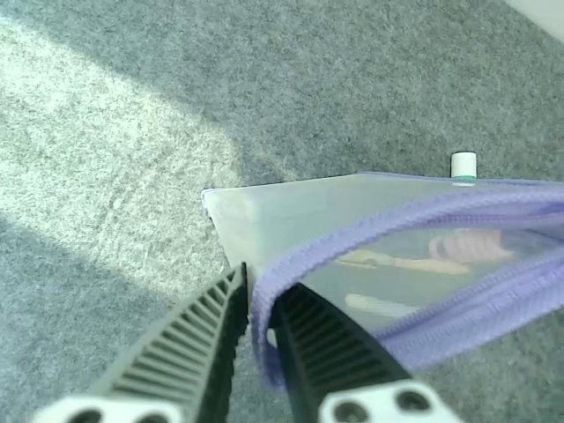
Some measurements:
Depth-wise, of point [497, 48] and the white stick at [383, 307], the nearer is the white stick at [383, 307].
